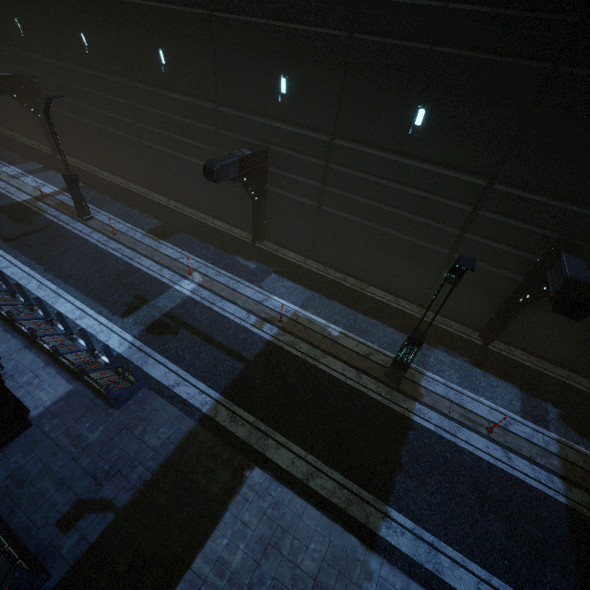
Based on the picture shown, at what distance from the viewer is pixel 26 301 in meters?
11.0

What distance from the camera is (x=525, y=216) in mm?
9914

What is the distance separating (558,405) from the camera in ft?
35.4

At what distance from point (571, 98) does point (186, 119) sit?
1508 centimetres

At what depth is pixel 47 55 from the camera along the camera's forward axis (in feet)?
58.9

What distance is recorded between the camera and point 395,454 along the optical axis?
8836 mm

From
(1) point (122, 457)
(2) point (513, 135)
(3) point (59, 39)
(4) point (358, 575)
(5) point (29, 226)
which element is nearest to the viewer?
(4) point (358, 575)

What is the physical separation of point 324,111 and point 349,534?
1375cm

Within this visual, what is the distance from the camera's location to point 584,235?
9406 millimetres

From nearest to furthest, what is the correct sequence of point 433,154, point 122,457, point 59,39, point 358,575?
point 358,575 → point 122,457 → point 433,154 → point 59,39

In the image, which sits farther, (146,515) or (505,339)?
(505,339)

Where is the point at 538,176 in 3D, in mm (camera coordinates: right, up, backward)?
(7736, 3758, -9359)

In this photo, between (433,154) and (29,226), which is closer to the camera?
(433,154)

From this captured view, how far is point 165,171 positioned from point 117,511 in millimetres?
17062

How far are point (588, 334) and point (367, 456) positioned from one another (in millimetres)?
9782

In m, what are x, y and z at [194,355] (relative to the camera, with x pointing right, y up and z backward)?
(-3.61, -2.16, -10.56)

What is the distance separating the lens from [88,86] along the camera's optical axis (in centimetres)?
1697

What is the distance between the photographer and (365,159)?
11.5m

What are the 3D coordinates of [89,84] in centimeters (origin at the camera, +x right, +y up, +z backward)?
(-1172, 1204, -1686)

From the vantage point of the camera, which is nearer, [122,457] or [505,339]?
[122,457]

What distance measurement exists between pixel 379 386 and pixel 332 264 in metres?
6.96

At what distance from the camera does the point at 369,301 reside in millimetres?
13789

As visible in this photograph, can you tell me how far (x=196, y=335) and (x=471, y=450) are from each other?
10024 mm
